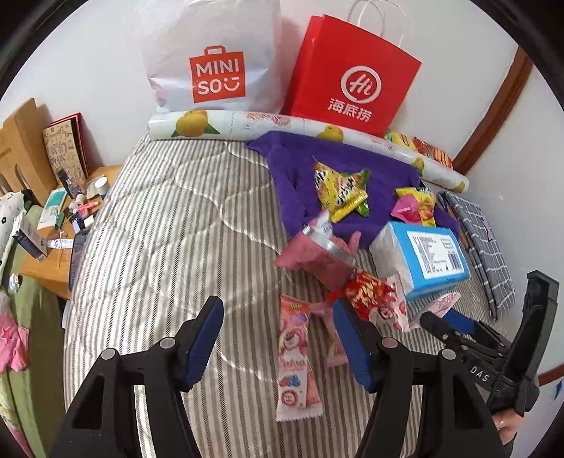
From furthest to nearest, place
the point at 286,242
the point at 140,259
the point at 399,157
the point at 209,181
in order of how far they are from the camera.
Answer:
the point at 399,157, the point at 209,181, the point at 286,242, the point at 140,259

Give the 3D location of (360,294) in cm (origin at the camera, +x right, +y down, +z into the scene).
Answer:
(7.8, 4.8, 19.2)

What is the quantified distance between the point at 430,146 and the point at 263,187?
584 millimetres

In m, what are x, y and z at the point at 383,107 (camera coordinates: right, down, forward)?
(0.223, -0.290, 0.350)

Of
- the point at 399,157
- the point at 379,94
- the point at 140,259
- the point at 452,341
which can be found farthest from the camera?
the point at 399,157

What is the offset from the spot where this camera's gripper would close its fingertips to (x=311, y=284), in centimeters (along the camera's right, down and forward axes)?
(3.7, 0.9, 10.2)

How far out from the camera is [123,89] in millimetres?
316

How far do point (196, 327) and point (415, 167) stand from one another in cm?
52.2

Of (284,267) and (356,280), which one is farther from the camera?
(284,267)

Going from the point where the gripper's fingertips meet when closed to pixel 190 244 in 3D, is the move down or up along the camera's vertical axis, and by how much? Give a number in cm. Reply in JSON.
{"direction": "up", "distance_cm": 3.5}

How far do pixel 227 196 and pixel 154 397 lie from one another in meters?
0.26

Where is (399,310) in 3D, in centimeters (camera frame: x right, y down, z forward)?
(13.4, 7.3, 20.4)

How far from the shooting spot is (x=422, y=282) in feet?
0.65

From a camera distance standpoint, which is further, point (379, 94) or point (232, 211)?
point (379, 94)

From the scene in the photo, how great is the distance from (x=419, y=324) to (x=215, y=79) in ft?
1.47

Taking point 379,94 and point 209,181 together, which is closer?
point 209,181

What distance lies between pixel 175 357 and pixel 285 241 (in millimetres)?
202

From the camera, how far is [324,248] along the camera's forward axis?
0.20 m

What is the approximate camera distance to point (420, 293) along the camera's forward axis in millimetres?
218

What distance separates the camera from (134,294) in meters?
0.18

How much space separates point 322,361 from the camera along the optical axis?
0.610ft

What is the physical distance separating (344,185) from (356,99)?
0.24m

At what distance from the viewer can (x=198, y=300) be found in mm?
196

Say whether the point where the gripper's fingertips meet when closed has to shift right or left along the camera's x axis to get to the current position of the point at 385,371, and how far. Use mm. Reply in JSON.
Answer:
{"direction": "right", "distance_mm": 38}

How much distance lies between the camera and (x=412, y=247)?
21.9cm

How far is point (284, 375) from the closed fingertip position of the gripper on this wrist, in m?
0.07

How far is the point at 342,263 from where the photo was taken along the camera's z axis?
19.7 cm
